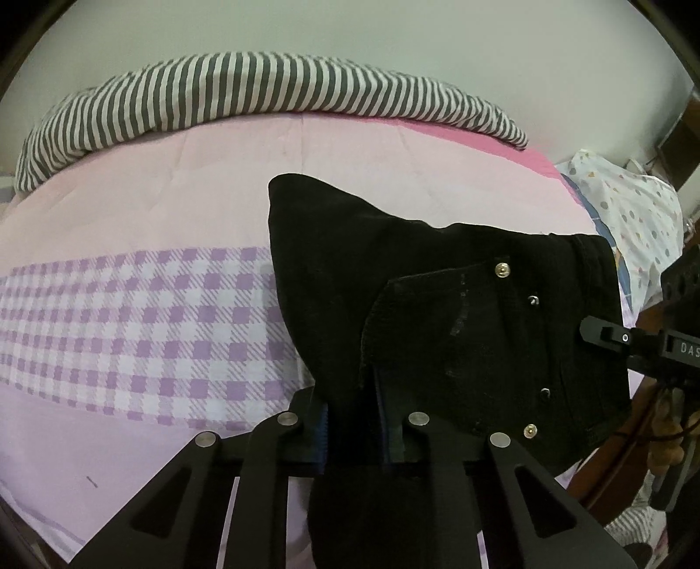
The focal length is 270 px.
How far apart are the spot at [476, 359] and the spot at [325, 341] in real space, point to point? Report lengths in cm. 8.9
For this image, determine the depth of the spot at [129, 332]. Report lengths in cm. 15.0
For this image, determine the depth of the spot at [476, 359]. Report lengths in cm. 14.1
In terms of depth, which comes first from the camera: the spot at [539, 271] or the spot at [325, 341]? spot at [325, 341]
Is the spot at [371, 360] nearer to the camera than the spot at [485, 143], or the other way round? spot at [371, 360]
